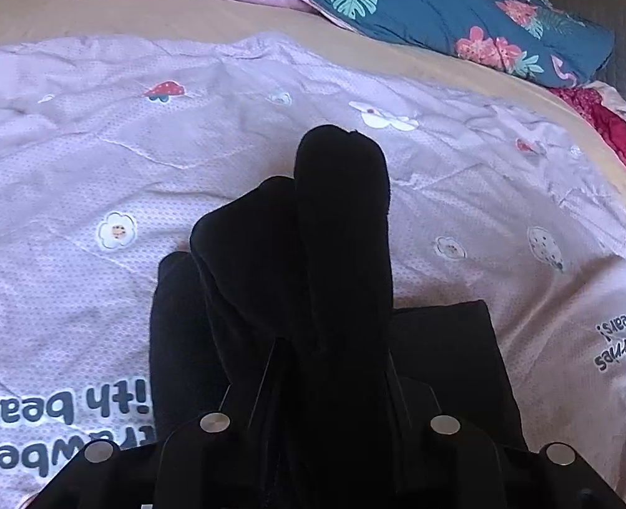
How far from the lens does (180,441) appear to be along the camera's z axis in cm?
6.9

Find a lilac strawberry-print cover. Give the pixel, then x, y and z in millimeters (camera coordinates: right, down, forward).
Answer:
(47, 210), at (-226, -38, 269)

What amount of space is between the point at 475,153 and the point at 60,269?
0.491 metres

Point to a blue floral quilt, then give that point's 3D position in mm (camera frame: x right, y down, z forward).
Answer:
[422, 5], at (248, -576, 729)

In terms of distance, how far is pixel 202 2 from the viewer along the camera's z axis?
731 mm

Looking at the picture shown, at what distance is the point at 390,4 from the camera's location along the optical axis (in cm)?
72.6

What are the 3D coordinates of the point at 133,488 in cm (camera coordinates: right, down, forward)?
(-3.8, 4.8, 6.2)

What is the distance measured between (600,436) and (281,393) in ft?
1.095

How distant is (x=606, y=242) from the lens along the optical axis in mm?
438

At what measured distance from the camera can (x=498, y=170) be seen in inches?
18.46

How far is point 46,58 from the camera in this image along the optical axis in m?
0.369

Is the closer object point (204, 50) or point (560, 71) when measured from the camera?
point (204, 50)

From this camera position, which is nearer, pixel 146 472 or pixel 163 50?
pixel 146 472

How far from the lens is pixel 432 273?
332 millimetres

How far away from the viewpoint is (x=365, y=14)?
2.427ft

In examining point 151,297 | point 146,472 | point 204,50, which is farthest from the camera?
point 204,50

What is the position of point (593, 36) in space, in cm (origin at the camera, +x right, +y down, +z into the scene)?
(99.7, -79.2, 93.8)

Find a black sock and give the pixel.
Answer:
[341,210]

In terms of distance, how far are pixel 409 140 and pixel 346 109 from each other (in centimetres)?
8.9

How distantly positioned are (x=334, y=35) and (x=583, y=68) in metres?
0.872
